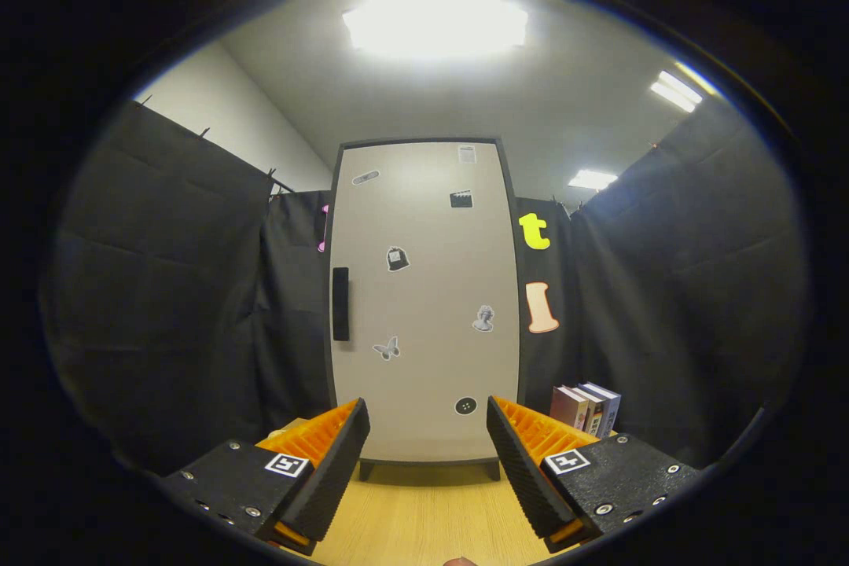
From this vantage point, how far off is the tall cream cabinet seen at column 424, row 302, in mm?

462 mm

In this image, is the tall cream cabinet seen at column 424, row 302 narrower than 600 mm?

yes

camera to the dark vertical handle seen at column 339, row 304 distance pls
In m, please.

0.452 m

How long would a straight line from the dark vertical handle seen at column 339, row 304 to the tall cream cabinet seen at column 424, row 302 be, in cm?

15.6 cm

